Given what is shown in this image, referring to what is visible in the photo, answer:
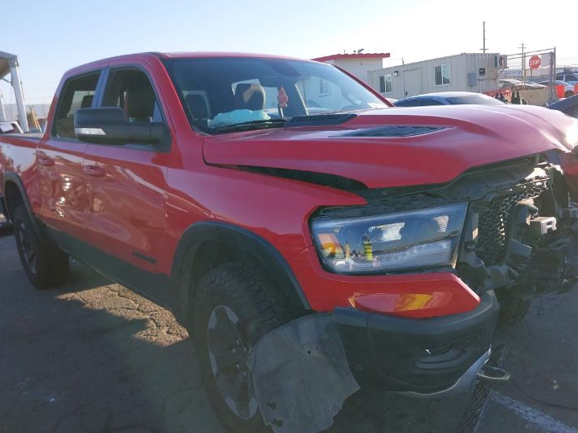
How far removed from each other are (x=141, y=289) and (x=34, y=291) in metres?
2.56

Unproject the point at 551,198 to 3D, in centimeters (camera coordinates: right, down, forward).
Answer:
(129, -9, 247)

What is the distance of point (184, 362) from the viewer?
3.43 meters

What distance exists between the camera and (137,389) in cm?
314

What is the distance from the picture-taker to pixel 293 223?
200 centimetres

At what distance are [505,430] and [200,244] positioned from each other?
1.77m

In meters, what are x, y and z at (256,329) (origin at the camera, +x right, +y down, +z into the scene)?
(-0.13, 0.47, 2.12)

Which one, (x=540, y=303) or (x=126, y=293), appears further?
(x=126, y=293)

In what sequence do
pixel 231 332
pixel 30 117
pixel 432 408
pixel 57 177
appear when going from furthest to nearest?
pixel 30 117 → pixel 57 177 → pixel 432 408 → pixel 231 332

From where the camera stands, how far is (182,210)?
2566 mm

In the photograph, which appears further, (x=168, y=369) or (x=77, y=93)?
(x=77, y=93)

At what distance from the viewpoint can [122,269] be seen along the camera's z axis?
3361 mm

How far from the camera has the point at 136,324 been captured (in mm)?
4142

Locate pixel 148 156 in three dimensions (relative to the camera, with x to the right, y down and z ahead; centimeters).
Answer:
(-78, -34, 287)

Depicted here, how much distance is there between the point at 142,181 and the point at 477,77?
78.2ft

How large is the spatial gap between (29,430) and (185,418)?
2.76ft

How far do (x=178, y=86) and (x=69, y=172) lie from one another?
4.58 feet

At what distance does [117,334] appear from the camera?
3.97 metres

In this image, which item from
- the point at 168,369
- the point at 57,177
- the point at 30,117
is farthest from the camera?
the point at 30,117

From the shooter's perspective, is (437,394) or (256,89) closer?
(437,394)

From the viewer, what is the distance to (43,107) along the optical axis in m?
47.4

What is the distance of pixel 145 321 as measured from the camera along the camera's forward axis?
4.20m

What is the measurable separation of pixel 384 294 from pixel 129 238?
1838mm
